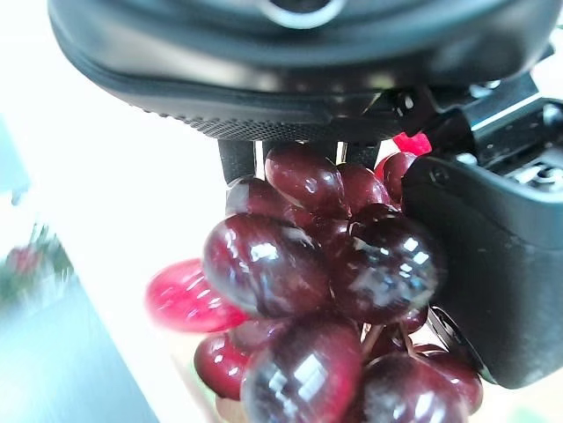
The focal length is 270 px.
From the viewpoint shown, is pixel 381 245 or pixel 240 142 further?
pixel 240 142

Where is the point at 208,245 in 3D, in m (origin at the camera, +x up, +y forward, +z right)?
(-0.006, 0.063, -0.021)

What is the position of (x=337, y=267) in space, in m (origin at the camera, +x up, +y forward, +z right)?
(-0.012, 0.066, 0.010)

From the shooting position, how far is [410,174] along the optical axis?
66 millimetres

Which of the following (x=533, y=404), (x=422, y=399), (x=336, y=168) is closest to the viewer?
(x=422, y=399)

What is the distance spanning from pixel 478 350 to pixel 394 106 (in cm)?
6.6

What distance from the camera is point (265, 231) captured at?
2.46 inches

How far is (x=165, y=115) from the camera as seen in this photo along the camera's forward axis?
2.62 inches

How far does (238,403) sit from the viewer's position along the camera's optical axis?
0.264 feet

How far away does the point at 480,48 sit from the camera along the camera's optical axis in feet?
0.145

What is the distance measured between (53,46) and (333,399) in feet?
0.941

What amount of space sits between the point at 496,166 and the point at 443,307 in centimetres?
4.1

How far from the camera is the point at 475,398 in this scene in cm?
7.2

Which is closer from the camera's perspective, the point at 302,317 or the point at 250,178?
the point at 302,317

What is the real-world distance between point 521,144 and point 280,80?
48mm

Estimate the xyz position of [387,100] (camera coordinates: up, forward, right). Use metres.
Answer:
(0.028, 0.062, 0.021)

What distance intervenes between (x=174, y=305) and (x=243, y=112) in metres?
0.051

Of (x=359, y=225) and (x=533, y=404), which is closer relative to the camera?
(x=359, y=225)

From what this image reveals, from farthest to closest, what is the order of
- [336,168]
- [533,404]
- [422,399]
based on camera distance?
[533,404], [336,168], [422,399]

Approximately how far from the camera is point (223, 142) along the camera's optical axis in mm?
105

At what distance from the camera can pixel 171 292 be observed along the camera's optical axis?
0.231 feet

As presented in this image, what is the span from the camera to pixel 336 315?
6.7 cm
